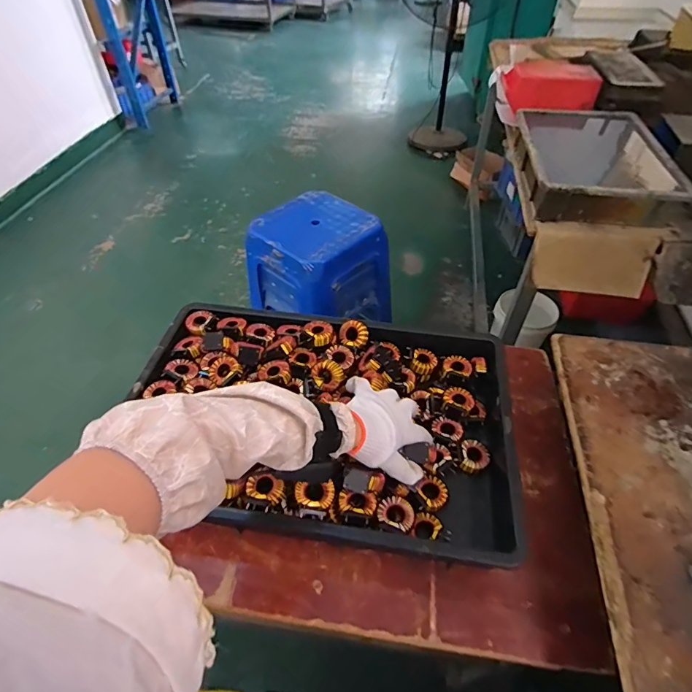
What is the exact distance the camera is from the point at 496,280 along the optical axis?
6.802ft

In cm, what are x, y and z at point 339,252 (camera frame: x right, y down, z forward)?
(-1.7, -23.9, 109.8)

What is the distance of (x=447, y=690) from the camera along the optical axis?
0.894 metres

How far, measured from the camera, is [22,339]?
1.919 m

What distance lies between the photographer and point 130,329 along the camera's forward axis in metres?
2.030

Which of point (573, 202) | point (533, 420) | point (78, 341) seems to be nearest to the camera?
point (533, 420)

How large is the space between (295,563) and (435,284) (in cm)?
169.1

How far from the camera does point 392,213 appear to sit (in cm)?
264.8

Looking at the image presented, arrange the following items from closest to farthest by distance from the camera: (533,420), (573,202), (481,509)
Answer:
1. (481,509)
2. (533,420)
3. (573,202)

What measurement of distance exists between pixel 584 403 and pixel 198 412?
521 mm

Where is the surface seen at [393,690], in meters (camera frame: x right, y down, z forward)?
(0.106, 0.777, 0.905)

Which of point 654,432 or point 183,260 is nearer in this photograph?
point 654,432

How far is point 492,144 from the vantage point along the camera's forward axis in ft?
7.757

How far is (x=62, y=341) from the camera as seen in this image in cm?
194.7

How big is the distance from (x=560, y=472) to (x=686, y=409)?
0.188 metres

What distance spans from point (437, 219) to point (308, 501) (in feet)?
7.831

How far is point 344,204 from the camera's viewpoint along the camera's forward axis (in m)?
1.263

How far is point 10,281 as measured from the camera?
6.585 feet

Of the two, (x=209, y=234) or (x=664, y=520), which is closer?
(x=664, y=520)

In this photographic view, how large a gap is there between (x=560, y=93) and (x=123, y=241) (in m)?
2.103

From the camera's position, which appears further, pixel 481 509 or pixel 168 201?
pixel 168 201

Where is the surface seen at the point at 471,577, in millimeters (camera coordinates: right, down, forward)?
(158, 292, 514)

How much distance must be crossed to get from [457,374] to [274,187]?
2.378 metres
